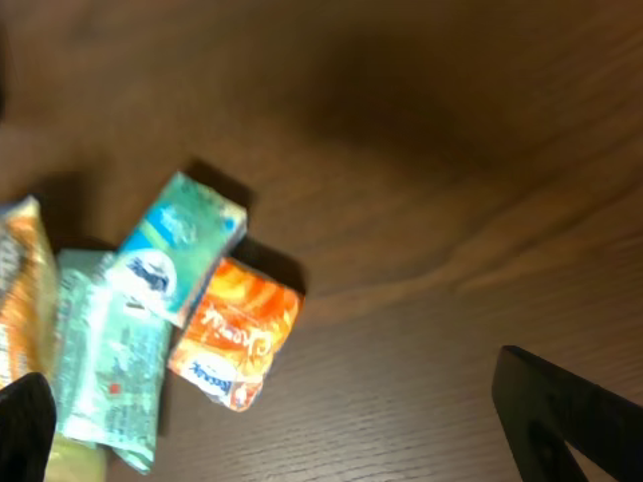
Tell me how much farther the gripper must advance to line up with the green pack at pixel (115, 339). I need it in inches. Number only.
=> 5.3
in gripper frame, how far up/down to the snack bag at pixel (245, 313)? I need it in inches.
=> down 2.6
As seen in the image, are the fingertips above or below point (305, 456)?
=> Above
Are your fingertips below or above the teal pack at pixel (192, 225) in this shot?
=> Below
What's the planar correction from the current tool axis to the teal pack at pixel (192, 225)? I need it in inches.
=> left 1.5, then down 0.9
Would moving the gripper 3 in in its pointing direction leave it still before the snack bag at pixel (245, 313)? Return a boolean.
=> True
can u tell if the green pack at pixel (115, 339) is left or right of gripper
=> left
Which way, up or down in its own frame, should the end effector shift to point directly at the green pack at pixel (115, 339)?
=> down
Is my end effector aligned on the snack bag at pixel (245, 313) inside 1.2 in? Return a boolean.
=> False
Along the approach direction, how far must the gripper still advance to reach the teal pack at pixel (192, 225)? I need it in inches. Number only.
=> 6.0
